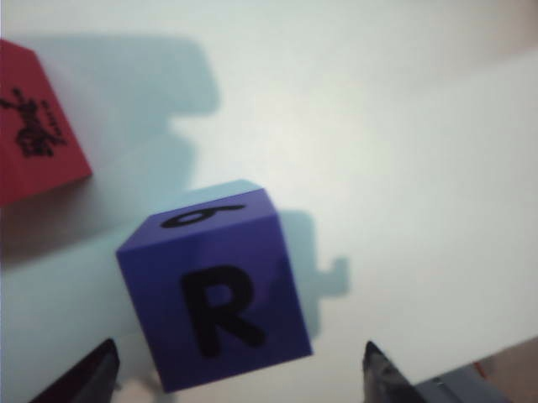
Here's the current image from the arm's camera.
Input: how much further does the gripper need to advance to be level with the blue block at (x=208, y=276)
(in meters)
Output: 0.027 meters
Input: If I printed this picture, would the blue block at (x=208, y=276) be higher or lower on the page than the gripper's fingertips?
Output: higher
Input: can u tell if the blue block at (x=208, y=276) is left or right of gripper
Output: left
